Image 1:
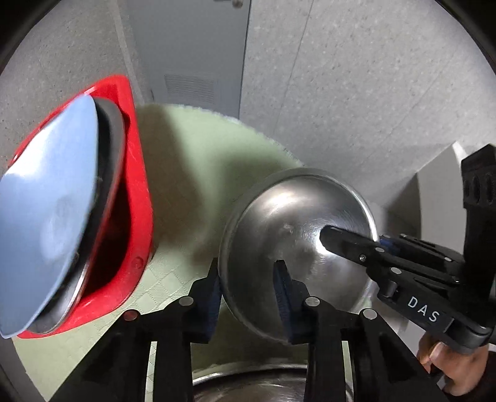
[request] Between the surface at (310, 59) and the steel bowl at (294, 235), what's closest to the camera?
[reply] The steel bowl at (294, 235)
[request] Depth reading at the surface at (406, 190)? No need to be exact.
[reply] 985 mm
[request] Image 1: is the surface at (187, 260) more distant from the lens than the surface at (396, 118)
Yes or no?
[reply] No
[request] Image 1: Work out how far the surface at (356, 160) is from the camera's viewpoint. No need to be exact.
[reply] 1070 mm
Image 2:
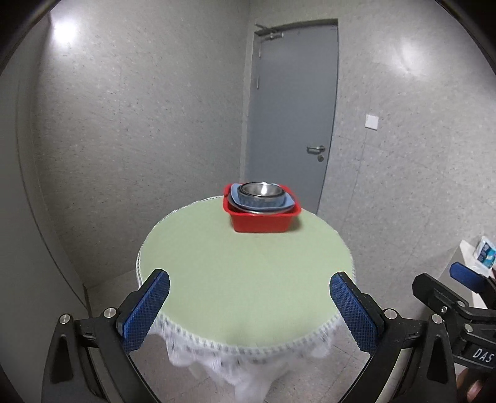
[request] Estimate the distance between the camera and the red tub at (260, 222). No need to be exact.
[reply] 619 mm
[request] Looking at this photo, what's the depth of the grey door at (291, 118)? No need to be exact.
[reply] 1539 mm
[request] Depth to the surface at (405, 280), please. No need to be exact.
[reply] 1121 mm
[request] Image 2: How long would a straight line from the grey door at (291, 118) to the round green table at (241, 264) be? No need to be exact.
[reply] 1473 mm
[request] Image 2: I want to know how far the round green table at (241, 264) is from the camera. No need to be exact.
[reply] 522 mm
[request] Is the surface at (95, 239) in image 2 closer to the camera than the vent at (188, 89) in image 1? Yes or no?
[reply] No
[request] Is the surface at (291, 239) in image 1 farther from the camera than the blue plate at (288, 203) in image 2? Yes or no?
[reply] No
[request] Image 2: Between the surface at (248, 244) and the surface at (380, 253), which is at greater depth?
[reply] The surface at (380, 253)
